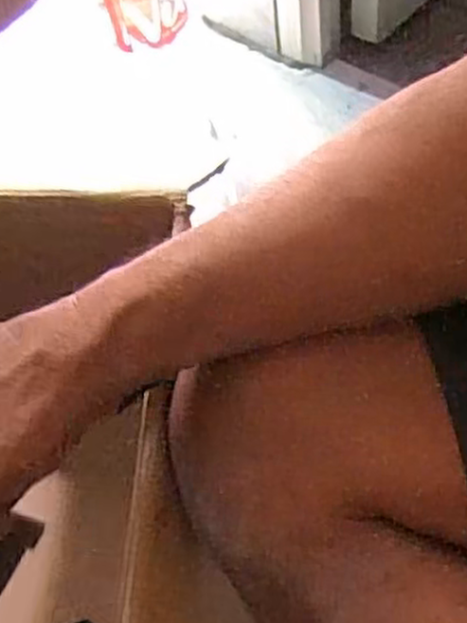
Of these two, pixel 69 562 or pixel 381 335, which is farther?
pixel 69 562

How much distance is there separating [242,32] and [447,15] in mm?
256

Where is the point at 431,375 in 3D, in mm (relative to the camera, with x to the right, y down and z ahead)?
(96, 31, 361)

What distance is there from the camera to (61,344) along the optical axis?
293mm

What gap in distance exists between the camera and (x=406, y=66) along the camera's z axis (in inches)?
36.55

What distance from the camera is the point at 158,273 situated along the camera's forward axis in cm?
30.7

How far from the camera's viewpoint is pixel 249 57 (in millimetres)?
870

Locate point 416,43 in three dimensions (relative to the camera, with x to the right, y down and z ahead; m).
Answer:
(0.222, -0.322, 0.919)

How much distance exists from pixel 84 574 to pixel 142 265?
35.2cm

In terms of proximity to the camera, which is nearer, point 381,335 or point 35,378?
point 35,378

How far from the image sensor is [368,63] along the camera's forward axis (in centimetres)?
91.5

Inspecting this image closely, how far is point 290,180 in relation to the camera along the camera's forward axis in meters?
0.327

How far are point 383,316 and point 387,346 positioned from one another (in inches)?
0.60

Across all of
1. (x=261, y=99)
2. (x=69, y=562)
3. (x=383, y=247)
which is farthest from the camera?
(x=261, y=99)

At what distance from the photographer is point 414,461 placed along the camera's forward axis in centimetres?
36.2

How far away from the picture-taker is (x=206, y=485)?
368 millimetres

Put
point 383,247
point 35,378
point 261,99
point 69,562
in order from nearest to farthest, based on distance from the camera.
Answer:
point 35,378
point 383,247
point 69,562
point 261,99

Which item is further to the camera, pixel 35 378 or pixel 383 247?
pixel 383 247

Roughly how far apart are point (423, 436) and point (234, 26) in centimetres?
64.4

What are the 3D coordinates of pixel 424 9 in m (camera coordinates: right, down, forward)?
(0.232, -0.360, 0.916)

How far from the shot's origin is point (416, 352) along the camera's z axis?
0.358m

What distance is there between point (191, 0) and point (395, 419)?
0.665 m

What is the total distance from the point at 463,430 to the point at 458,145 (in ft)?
0.610
